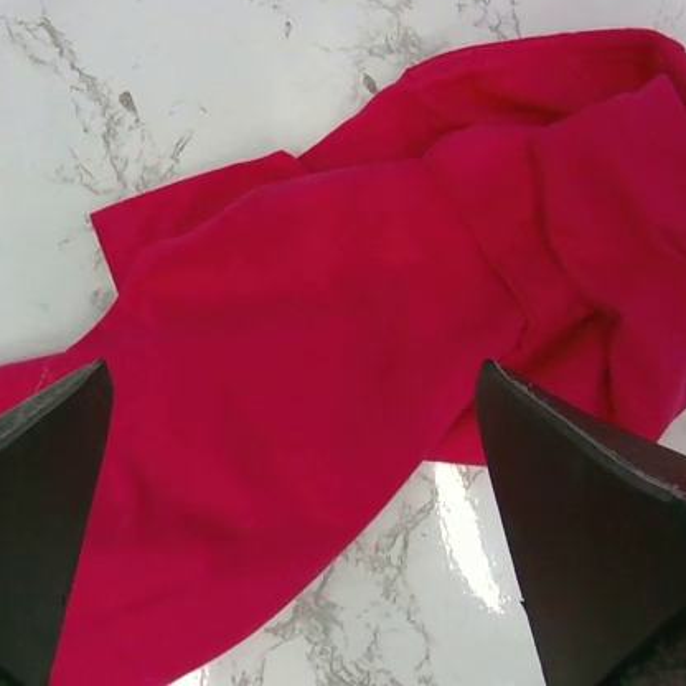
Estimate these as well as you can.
From the viewpoint of this photo, the red cloth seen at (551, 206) is 28.7 cm away.
Taken left-right from the claw, the red cloth is located 11.5 cm to the right.
